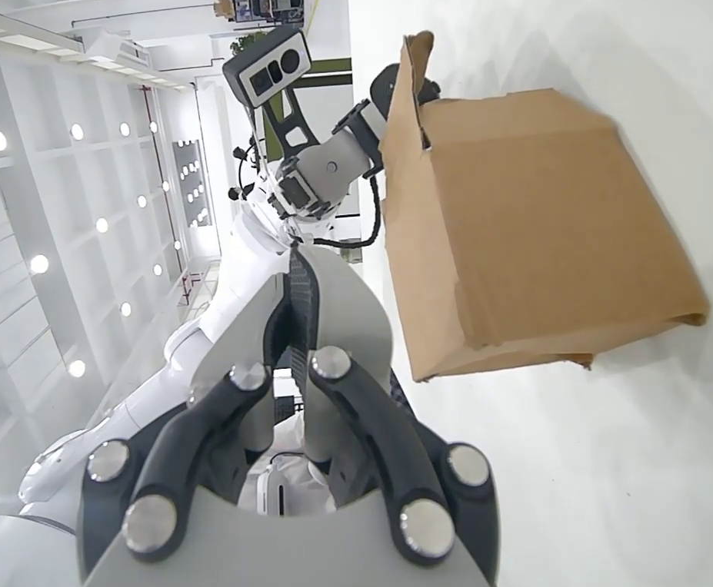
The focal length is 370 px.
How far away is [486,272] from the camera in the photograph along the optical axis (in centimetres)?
13.0

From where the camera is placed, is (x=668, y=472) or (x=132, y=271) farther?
(x=132, y=271)

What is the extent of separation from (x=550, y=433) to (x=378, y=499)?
0.20 m

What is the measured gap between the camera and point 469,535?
0.223 ft

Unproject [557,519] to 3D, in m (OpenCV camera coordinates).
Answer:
(0.119, 0.134, 0.232)

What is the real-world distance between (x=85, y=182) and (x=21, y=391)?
113.27 inches

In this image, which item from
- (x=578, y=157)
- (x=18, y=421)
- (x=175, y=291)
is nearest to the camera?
(x=578, y=157)

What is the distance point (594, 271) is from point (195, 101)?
7.41 meters

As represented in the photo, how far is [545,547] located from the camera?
248 mm

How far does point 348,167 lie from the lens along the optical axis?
0.923 ft

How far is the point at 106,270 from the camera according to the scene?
4.87 meters

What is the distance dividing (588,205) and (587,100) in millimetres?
60

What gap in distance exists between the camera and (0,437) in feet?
10.82

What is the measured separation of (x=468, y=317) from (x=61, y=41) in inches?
228.66

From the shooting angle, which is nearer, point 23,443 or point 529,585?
point 529,585

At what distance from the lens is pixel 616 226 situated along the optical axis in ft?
0.45

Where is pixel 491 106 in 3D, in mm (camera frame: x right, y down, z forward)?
(60, -83, 163)

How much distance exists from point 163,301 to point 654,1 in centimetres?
711.8

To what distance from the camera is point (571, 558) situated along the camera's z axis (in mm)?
222

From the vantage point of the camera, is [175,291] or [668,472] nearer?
[668,472]

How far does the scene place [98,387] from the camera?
4.59m

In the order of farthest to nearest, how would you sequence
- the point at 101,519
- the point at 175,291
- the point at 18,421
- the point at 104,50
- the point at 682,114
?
the point at 175,291, the point at 104,50, the point at 18,421, the point at 682,114, the point at 101,519

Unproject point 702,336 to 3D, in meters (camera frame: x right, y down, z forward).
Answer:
(0.117, 0.015, 0.131)
